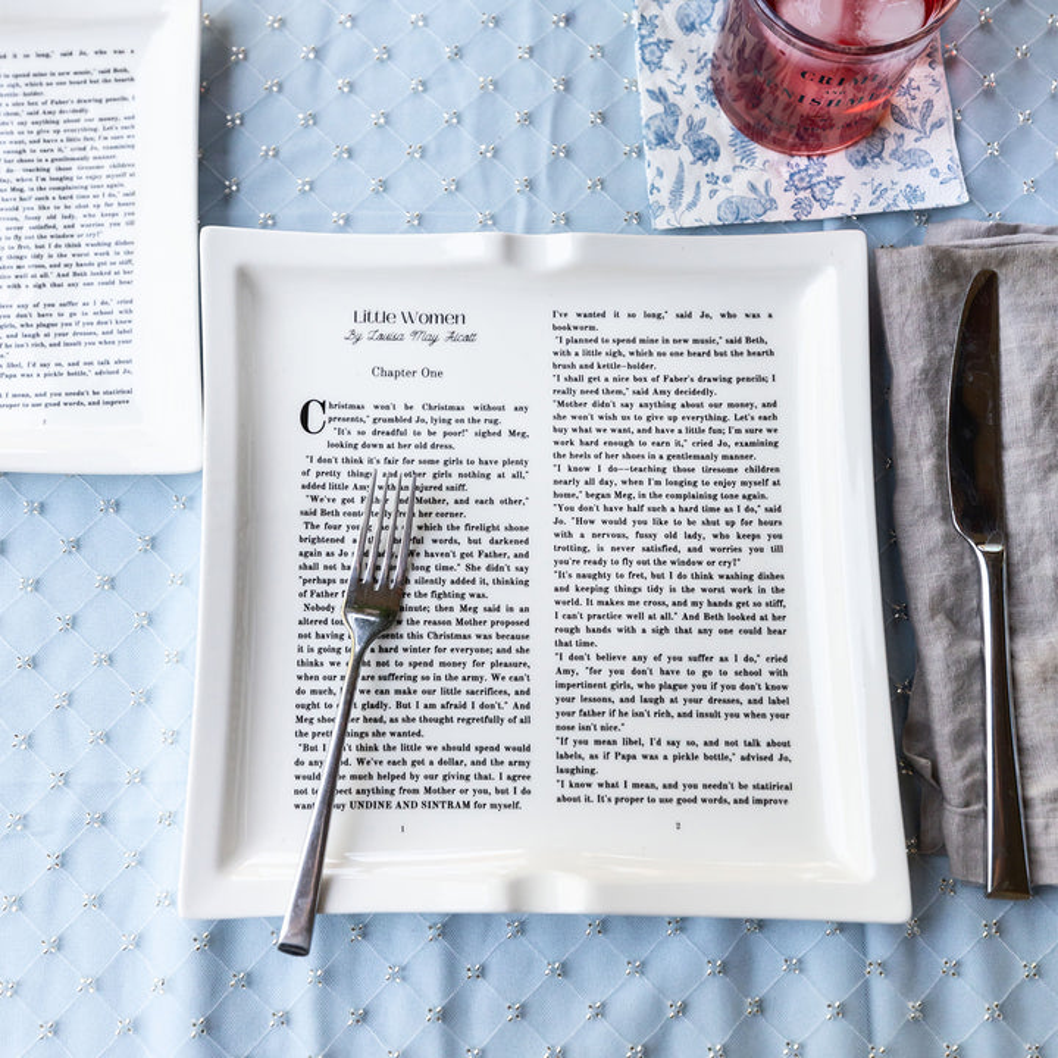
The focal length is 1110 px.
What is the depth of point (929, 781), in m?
0.446
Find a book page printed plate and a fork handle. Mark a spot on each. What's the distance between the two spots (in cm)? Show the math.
Book page printed plate: pixel (550, 576), depth ≈ 45.9 cm
Fork handle: pixel (319, 828), depth ≈ 42.3 cm
Gap across the image ≈ 12.9 cm
Depth gap = 45.9 − 42.3 = 3.6 cm
Distance = √(gap across the image² + depth gap²) = √(12.9² + 3.6²) = 13.4 cm
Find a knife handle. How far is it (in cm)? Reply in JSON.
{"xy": [1001, 742], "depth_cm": 43.2}
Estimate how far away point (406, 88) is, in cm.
50.5
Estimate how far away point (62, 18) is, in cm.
50.1
